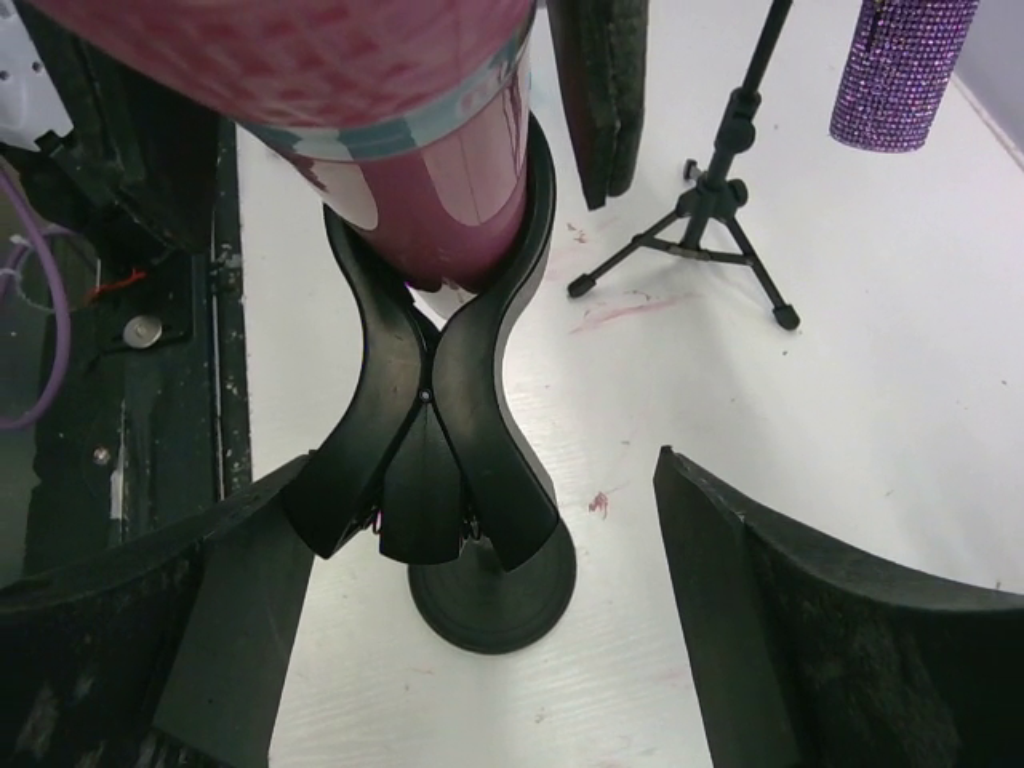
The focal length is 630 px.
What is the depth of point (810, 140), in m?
0.59
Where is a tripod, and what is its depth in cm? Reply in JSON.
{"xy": [704, 208], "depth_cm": 45.6}
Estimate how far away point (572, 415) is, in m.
0.47
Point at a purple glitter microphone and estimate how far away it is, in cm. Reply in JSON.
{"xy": [901, 72], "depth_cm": 23.0}
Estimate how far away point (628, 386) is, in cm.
47.6
